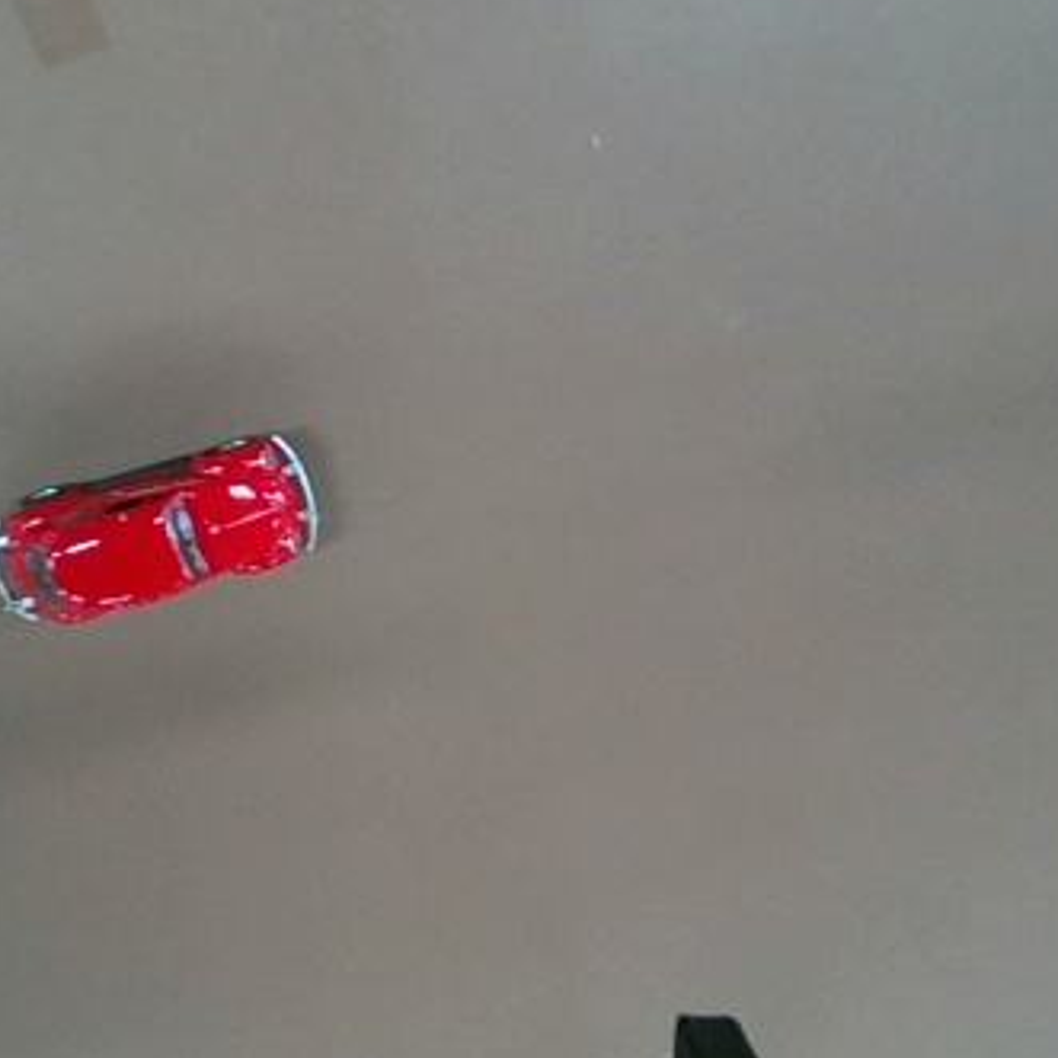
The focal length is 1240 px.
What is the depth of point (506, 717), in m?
0.481
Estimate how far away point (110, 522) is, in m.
0.418
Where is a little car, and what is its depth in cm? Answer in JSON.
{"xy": [155, 529], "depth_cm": 41.8}
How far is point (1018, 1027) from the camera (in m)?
0.541
